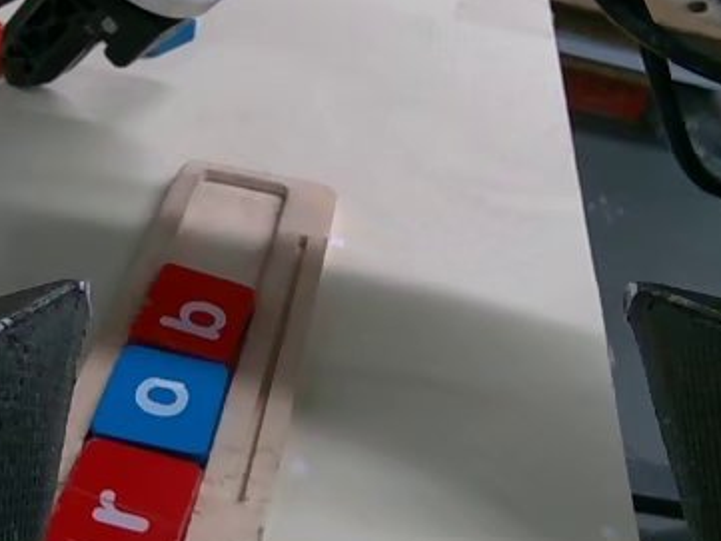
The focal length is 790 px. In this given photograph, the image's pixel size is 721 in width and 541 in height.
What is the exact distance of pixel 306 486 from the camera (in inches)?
8.85

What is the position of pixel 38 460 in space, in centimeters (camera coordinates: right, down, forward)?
(-3.4, 2.0, 8.3)

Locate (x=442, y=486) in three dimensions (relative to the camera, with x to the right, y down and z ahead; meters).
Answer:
(0.024, 0.063, 0.235)

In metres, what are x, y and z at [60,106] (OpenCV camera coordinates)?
(-0.129, -0.071, 0.330)

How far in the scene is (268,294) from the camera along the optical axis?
26.9 centimetres

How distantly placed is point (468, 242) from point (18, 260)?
17.0cm

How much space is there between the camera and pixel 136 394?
22.2 centimetres

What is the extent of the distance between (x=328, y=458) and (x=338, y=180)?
13.6 centimetres

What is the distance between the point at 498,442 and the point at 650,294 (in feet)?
0.512

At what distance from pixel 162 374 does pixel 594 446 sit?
0.137 meters

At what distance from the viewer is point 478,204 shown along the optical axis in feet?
1.120

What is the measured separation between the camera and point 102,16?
0.959ft

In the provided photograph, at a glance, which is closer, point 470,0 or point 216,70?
point 216,70

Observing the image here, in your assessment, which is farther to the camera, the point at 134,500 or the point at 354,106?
the point at 354,106

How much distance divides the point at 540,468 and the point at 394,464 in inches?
1.83

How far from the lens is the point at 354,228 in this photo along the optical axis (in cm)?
31.3

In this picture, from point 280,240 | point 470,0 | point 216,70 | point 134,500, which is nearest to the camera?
point 134,500

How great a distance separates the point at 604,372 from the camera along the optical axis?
284 millimetres

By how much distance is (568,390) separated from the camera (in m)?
0.275

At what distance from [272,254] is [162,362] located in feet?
0.222

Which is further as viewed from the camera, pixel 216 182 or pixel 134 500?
pixel 216 182

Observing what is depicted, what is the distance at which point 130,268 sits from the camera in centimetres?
26.7

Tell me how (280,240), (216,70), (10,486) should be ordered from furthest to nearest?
(216,70) > (280,240) > (10,486)
